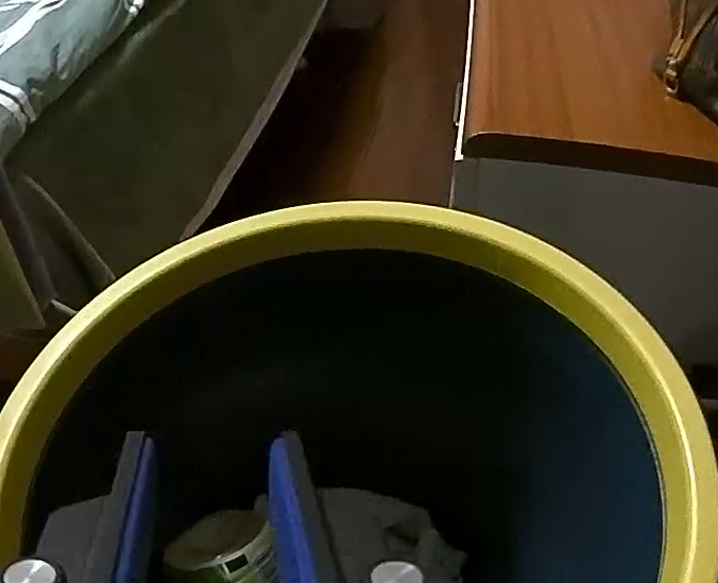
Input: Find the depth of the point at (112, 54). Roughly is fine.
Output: Approx. 78 cm
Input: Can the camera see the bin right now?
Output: Yes
